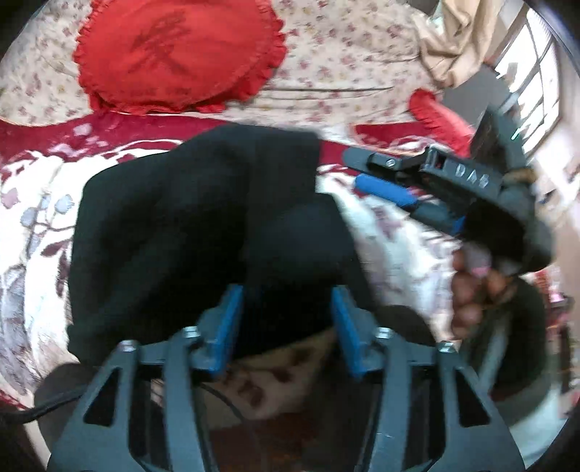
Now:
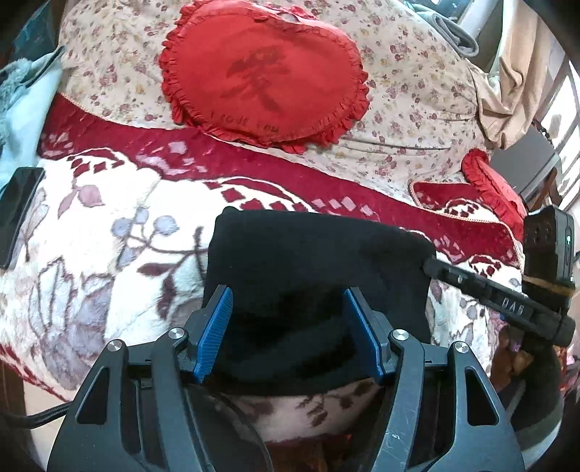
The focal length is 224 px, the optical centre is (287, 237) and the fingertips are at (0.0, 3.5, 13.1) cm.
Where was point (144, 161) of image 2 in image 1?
[51, 150]
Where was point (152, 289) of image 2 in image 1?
[51, 269]
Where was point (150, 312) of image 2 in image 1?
[52, 293]
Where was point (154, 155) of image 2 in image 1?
[61, 143]
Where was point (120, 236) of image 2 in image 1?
[28, 226]
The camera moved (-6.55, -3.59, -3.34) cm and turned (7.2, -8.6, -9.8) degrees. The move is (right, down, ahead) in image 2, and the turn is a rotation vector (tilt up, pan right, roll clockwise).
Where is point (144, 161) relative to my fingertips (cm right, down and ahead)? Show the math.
Same point in image 1: (51, 150)
Lens distortion: too large to triangulate
Depth by eye ≈ 22.9 cm
Right of the camera ≈ -18.2 cm
Down from the camera ≈ -9.7 cm
Offset = (right, down, depth) − fingertips = (-18.2, -9.7, 22.9) − (0.0, 3.5, 13.1) = (-18.2, -13.2, 9.8) cm
If I closed now, would that point be between the fingertips? no
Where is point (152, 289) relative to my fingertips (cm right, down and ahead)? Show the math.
Same point in image 1: (51, 269)
Lens distortion: too large to triangulate
Depth by eye ≈ 16.3 cm
Right of the camera ≈ -11.6 cm
Down from the camera ≈ 4.4 cm
Offset = (right, down, depth) − fingertips = (-11.6, 4.4, 16.3) − (0.0, 3.5, 13.1) = (-11.6, 0.9, 3.2) cm
If I closed now, would that point be between the fingertips? no
